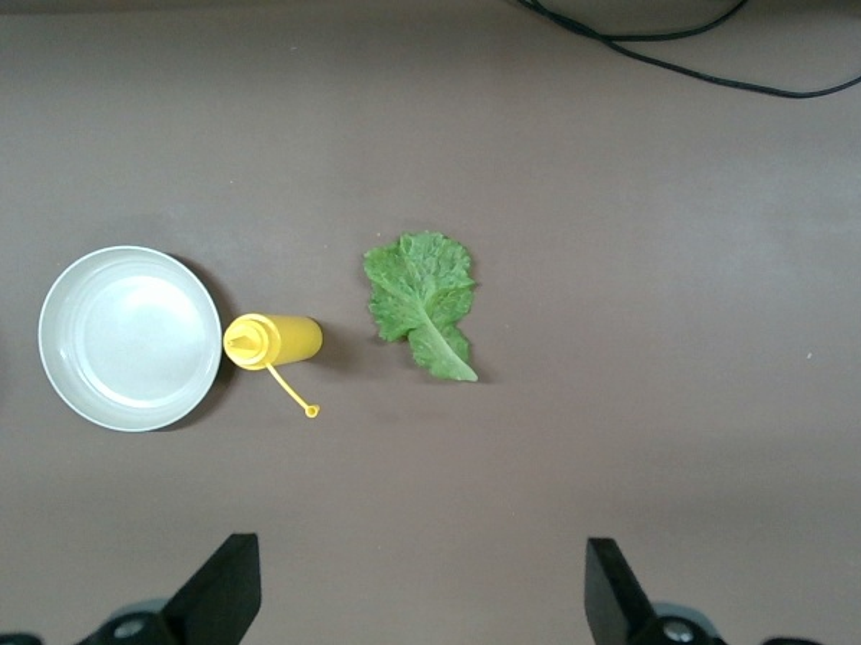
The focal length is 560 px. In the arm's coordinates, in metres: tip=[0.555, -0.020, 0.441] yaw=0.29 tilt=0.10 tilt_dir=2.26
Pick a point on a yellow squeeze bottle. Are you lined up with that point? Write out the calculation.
Yellow squeeze bottle: pixel (261, 341)
Spot straight below the gripper: (466, 392)
Offset right in the picture ≈ -0.147 m
Offset up in the picture ≈ 0.060 m
Picture right, in the arm's axes = (cos(yaw), sin(yaw)) = (cos(0.29), sin(0.29)) = (0.958, 0.286)
Picture up, in the arm's axes = (-sin(yaw), cos(yaw)) = (-0.286, 0.958)
Move = offset right · picture right + offset up · picture up = -0.147 · (0.958, 0.286) + 0.060 · (-0.286, 0.958) = (-0.158, 0.015) m
Target = tip + move = (0.555, -0.020) + (-0.158, 0.015) = (0.397, -0.005) m
Distance to move = √((-0.158)² + 0.015²) = 0.159 m
Lined up (within 0.02 m)? 0.159 ≥ 0.02, so no
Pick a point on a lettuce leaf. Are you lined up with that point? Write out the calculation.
Lettuce leaf: pixel (421, 280)
Spot straight below the gripper: (466, 392)
Offset right in the picture ≈ -0.046 m
Offset up in the picture ≈ 0.120 m
Picture right, in the arm's axes = (cos(yaw), sin(yaw)) = (cos(0.29), sin(0.29)) = (0.958, 0.286)
Picture up, in the arm's axes = (-sin(yaw), cos(yaw)) = (-0.286, 0.958)
Move = offset right · picture right + offset up · picture up = -0.046 · (0.958, 0.286) + 0.120 · (-0.286, 0.958) = (-0.078, 0.102) m
Target = tip + move = (0.555, -0.020) + (-0.078, 0.102) = (0.477, 0.082) m
Distance to move = √((-0.078)² + 0.102²) = 0.128 m
Lined up (within 0.02 m)? 0.128 ≥ 0.02, so no
